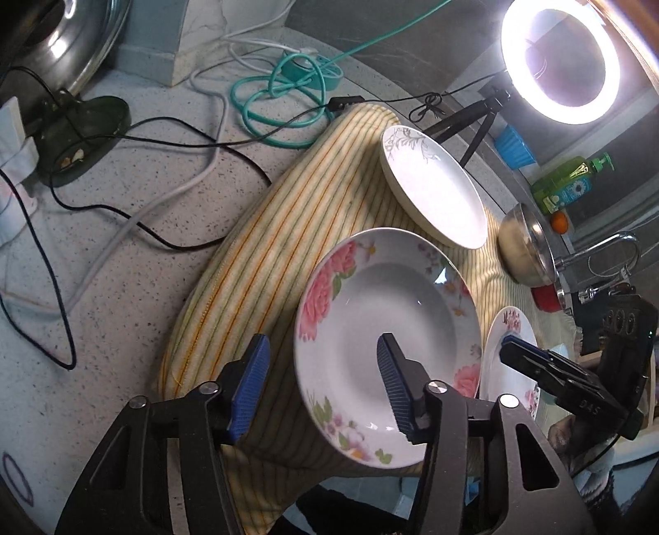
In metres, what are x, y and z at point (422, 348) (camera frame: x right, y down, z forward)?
(0.085, 0.066, 0.204)

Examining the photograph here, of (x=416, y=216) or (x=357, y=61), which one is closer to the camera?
(x=416, y=216)

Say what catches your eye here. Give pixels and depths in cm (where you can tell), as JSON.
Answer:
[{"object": "striped cloth", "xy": [280, 247], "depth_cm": 18.1}, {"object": "teal hose", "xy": [279, 91], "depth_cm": 28.9}, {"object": "pink-flowered deep plate", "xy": [383, 313], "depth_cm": 19.7}, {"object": "tripod", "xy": [560, 62]}]

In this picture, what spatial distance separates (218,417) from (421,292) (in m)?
0.19

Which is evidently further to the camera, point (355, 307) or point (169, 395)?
point (355, 307)

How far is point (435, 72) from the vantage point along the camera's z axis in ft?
1.11

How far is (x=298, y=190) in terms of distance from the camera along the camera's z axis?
8.01 inches

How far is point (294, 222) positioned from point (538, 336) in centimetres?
47.4

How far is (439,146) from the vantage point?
30.5cm

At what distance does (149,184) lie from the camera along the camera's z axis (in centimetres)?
17.7

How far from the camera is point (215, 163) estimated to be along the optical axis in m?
0.21

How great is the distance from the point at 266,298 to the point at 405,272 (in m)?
0.11

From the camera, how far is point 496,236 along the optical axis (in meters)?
0.36

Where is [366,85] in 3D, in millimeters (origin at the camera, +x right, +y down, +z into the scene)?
(83, -380, 405)

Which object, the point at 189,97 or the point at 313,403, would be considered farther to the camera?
the point at 189,97

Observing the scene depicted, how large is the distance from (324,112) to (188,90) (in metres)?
0.20

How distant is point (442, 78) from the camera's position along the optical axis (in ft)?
1.12

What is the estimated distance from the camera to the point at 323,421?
124 millimetres
